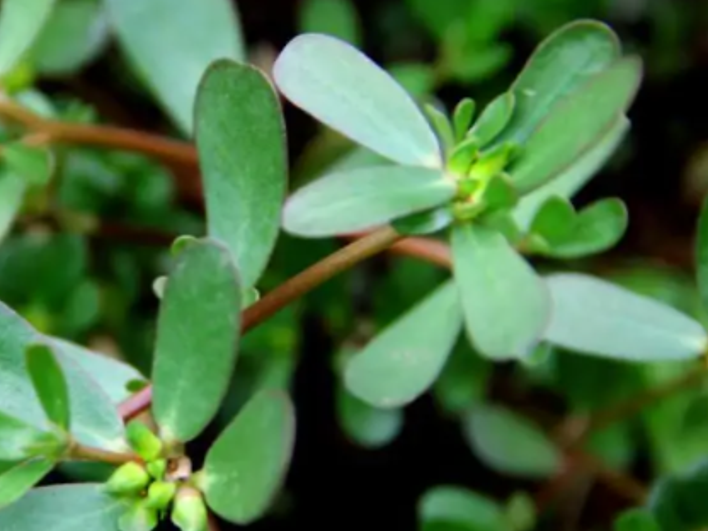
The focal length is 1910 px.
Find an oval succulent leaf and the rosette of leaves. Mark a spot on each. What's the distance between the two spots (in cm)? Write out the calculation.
Oval succulent leaf: at (242, 162), depth ~ 18.2 cm
Rosette of leaves: at (463, 191), depth ~ 18.4 cm
Offset in the image plane ~ 2.2 cm
Depth offset = 18.4 - 18.2 = 0.2 cm
Total distance = sqrt(offset in the image plane**2 + depth offset**2) = sqrt(2.2**2 + 0.2**2) = 2.2 cm
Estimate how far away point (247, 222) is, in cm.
18.4
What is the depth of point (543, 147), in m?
0.18
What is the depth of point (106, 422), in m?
0.18
